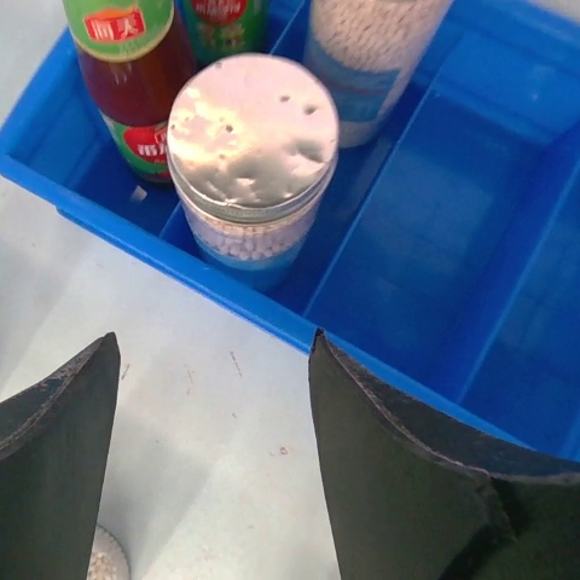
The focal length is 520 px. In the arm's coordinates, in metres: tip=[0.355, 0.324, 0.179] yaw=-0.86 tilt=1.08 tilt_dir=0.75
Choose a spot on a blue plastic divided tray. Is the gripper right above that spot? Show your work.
Blue plastic divided tray: pixel (510, 268)
Going straight down, the gripper lands at: (236, 369)
Gap right in the image: about 0.145 m
Gap up in the image: about 0.049 m
Image right, in the arm's axes = (cos(yaw), sin(yaw)) = (cos(-0.86), sin(-0.86)) = (0.652, -0.758)
Image up, in the arm's axes = (-sin(yaw), cos(yaw)) = (0.758, 0.652)
Move = gap right * image right + gap up * image up = 0.145 * (0.652, -0.758) + 0.049 * (0.758, 0.652) = (0.132, -0.078) m
New position = tip + move = (0.355, 0.324) + (0.132, -0.078) = (0.487, 0.246) m
Distance to move = sqrt(0.132^2 + (-0.078)^2) = 0.153 m
Lined up (within 0.02 m)? 0.153 >= 0.02, so no
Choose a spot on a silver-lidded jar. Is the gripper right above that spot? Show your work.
Silver-lidded jar: pixel (254, 115)
Going straight down, the gripper lands at: (236, 369)
Gap right in the image: about 0.013 m
Gap up in the image: about 0.078 m
Image right, in the arm's axes = (cos(yaw), sin(yaw)) = (cos(-0.86), sin(-0.86)) = (0.652, -0.758)
Image up, in the arm's axes = (-sin(yaw), cos(yaw)) = (0.758, 0.652)
Move = gap right * image right + gap up * image up = 0.013 * (0.652, -0.758) + 0.078 * (0.758, 0.652) = (0.068, 0.041) m
New position = tip + move = (0.355, 0.324) + (0.068, 0.041) = (0.423, 0.365) m
Distance to move = sqrt(0.068^2 + 0.041^2) = 0.079 m
Lined up (within 0.02 m)? 0.079 >= 0.02, so no
